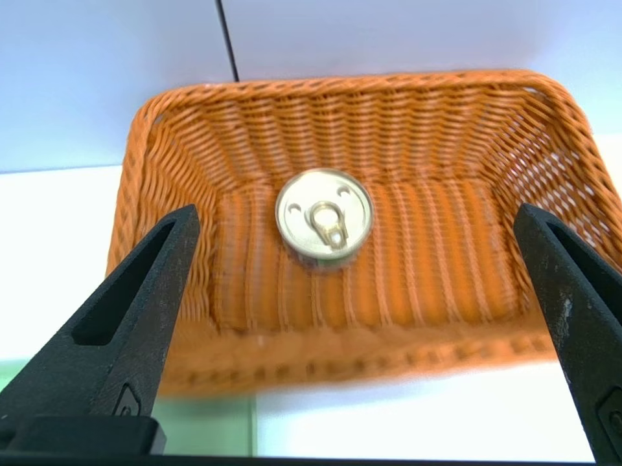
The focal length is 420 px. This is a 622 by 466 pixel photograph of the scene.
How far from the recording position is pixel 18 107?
11.87 inches

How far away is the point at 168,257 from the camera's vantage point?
0.094 m

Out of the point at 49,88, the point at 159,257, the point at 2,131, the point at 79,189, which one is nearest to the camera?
the point at 159,257

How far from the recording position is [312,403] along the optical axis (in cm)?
28.0

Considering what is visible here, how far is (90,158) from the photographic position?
1.172ft

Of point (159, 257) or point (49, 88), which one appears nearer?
point (159, 257)

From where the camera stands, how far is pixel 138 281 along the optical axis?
0.291 ft

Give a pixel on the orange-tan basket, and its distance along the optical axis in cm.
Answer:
(354,85), 28.6 cm

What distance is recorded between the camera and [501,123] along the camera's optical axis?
30.8cm

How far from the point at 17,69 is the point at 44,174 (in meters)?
0.118

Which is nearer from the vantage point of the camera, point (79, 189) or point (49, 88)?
point (49, 88)

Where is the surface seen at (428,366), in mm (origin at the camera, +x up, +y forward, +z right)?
(-65, 202, 57)

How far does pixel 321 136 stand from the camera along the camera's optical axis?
0.315 m

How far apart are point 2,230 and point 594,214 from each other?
17.07 inches

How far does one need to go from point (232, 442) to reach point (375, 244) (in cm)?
16.9

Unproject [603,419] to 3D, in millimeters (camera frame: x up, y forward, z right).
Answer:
(-35, 76, 55)

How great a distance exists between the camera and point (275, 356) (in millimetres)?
217

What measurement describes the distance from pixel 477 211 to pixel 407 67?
0.404 feet
